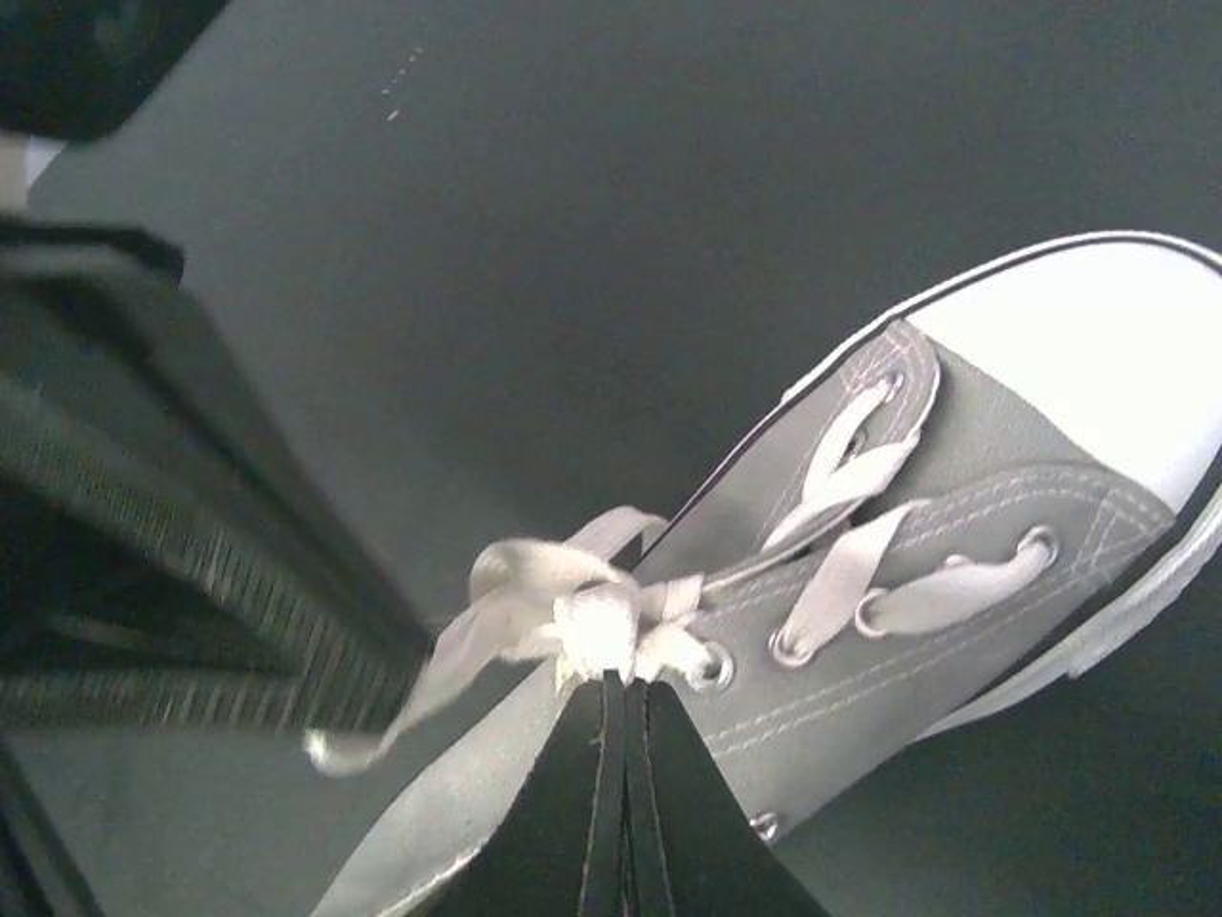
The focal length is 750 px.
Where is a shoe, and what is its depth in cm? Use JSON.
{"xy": [978, 497], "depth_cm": 13.9}
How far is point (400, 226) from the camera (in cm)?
31.9
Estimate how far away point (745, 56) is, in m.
0.280
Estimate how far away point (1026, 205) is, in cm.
21.4
